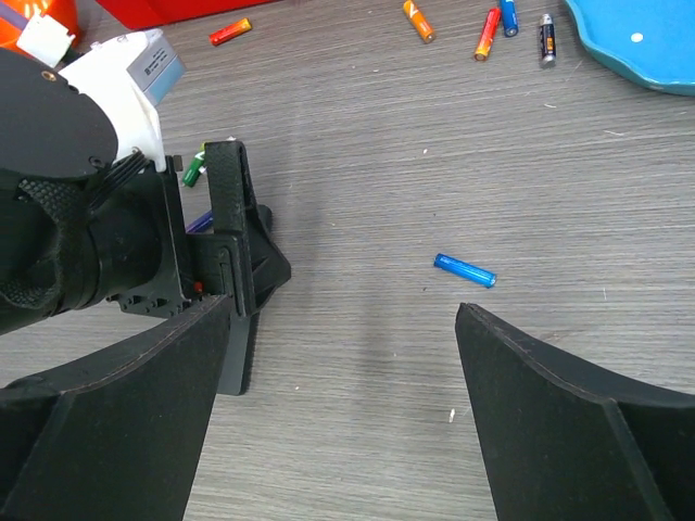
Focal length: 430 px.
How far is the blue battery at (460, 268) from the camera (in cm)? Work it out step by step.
True size ≈ 4.2 cm
Edge pixels: (436, 259), (494, 282)
Apparent size = √((494 - 436)² + (282 - 259)²) = 62 px
Depth = focal length · true size / apparent size = 430 · 4.2 / 62 = 29.1 cm
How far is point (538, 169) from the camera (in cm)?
30.2
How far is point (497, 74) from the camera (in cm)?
32.8
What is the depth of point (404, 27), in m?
0.362
